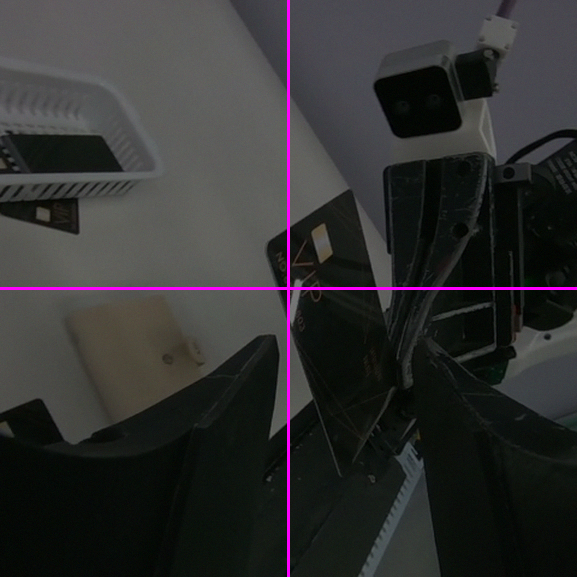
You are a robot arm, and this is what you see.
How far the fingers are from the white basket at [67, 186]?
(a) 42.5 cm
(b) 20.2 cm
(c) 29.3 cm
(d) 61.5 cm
(c)
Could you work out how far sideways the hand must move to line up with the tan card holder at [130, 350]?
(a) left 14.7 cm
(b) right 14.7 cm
(a)
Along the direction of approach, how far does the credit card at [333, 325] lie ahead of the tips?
0.8 cm
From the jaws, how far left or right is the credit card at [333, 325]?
left 0.3 cm
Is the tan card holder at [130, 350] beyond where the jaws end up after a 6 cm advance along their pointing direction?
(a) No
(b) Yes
(b)
